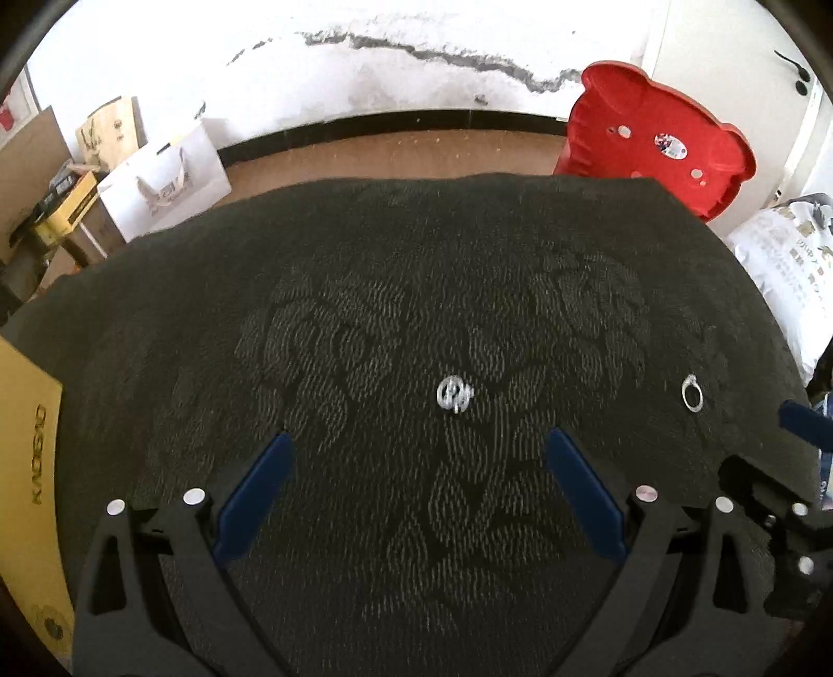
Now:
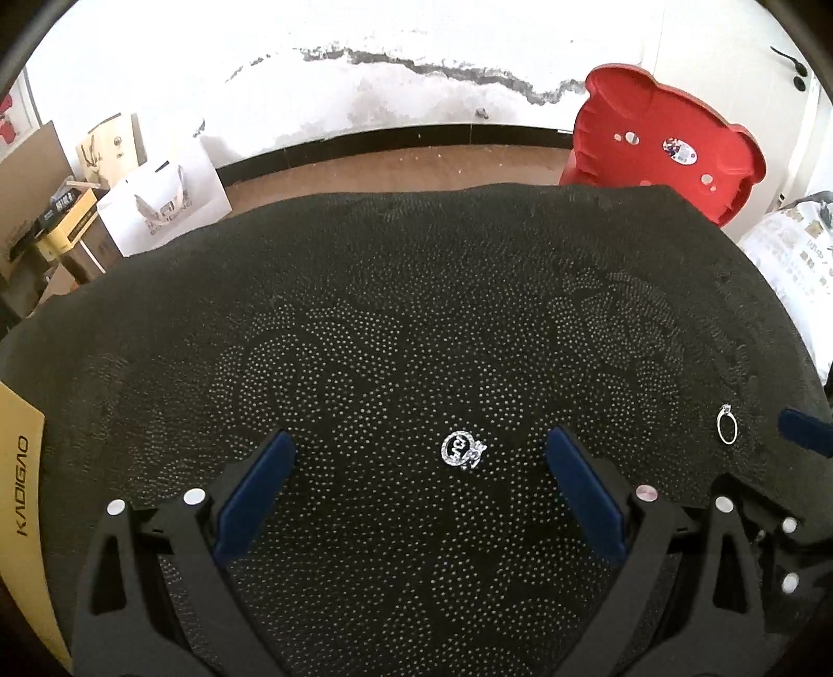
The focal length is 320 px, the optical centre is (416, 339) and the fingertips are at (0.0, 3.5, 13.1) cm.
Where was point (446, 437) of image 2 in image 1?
[441, 381]
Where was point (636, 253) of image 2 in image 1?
[614, 239]
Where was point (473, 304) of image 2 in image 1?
[465, 277]
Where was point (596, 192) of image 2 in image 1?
[583, 183]
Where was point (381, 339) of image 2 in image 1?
[387, 304]
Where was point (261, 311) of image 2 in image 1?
[280, 281]
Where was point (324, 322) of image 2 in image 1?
[338, 290]
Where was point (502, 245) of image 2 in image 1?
[491, 227]
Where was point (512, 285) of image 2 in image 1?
[498, 262]
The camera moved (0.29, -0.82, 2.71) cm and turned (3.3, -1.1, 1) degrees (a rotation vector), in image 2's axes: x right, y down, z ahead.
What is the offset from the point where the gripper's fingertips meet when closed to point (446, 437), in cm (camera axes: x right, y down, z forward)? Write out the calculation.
Same point in image 1: (441, 381)
Lens distortion: too large to triangulate
Depth ~ 11.6 cm
Right of the camera = (x - centre x) * depth / focal length = (446 - 416) * 11.6 / 320 = 1.1 cm
Down from the camera = (y - centre y) * depth / focal length = (437 - 339) * 11.6 / 320 = 3.6 cm
From the fingertips = (right, down, depth) - fingertips = (1.1, 3.6, 11.6) - (0.0, 3.5, 13.1) = (1.1, 0.1, -1.5) cm
If I closed now, would that point be between the fingertips? yes
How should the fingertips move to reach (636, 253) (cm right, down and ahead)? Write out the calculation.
Same point in image 1: (614, 239)
Lens distortion: too large to triangulate
Depth ~ 17.4 cm
Right of the camera ~ 14.9 cm
Down from the camera ~ -5.8 cm
From the fingertips = (right, down, depth) - fingertips = (14.9, -5.8, 17.4) - (0.0, 3.5, 13.1) = (14.9, -9.3, 4.3) cm
If I closed now, would that point be between the fingertips? no
